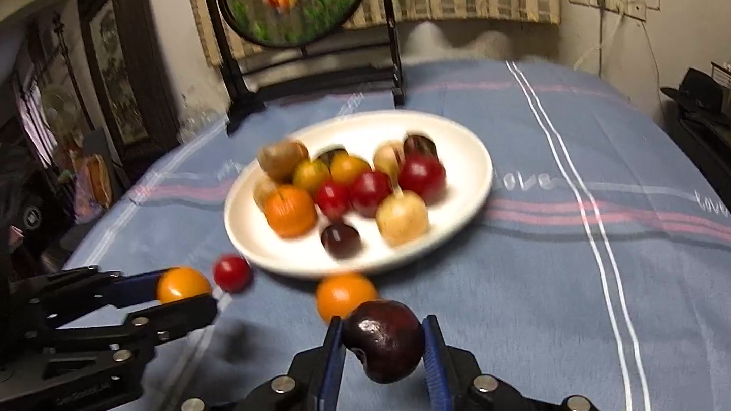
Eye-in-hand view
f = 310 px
### Depth estimate for the plate, please.
29.3 cm

### How wide is the dark fruit at x=383, y=333 from the gripper's point of view?
2.6 cm

### Which one's further back, the dark fruit at x=383, y=333 or the dark cherry at x=416, y=143?
the dark cherry

### What distance is the orange at x=340, y=294 from the camera at?
18.4 cm

